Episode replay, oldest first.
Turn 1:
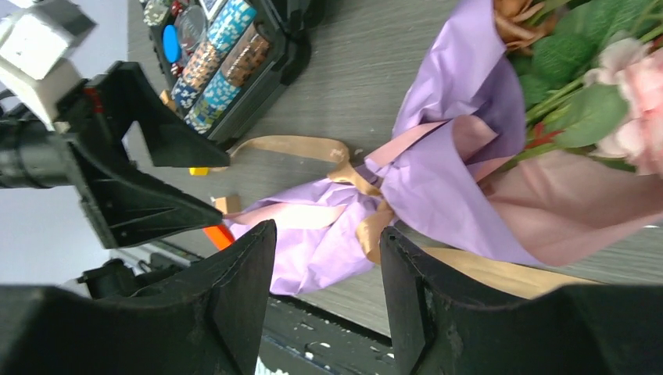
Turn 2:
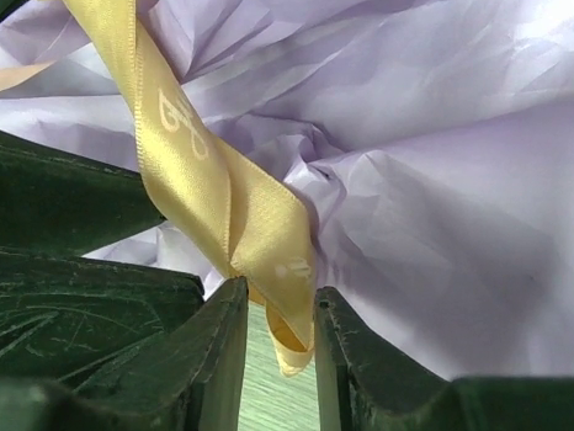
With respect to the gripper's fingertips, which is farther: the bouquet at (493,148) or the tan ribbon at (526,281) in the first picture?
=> tan ribbon
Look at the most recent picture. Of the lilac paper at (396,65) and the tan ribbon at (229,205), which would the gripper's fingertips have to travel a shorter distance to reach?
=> tan ribbon
